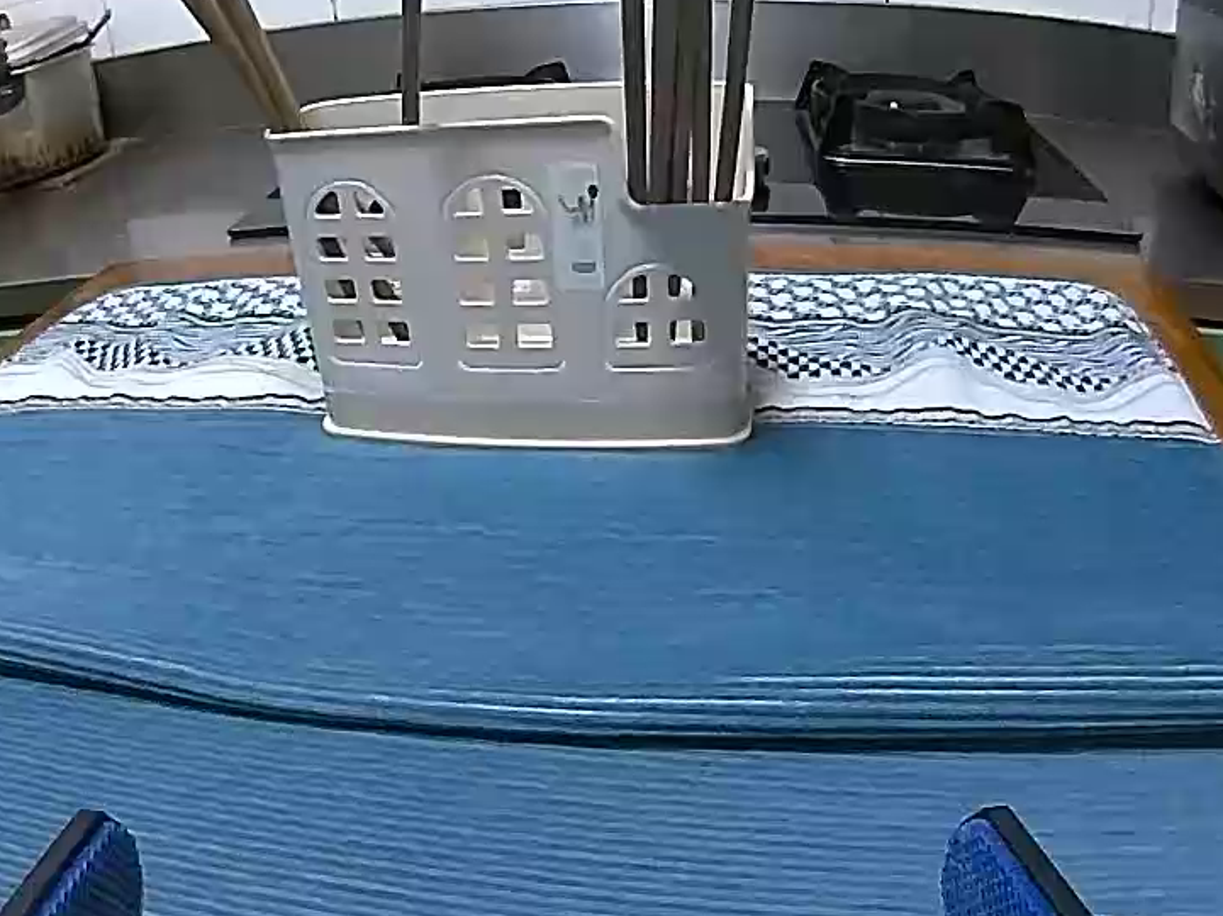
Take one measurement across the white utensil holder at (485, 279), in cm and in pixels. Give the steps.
Real size ≈ 15.6 cm
Opposite edges: (510, 85), (510, 443)
Size in the image = 443 - 85 = 358 px
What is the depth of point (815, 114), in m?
0.929
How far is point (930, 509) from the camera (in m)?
0.384
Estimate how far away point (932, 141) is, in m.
0.851
